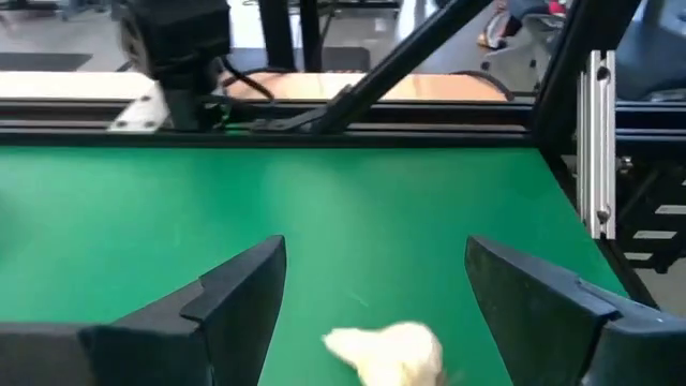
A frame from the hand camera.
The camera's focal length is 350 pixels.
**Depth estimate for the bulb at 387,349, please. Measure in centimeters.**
18 cm.

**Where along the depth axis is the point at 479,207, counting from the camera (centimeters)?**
Around 29 cm.

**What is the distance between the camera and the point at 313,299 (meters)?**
Close to 0.24 m.

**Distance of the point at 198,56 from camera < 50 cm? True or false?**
true

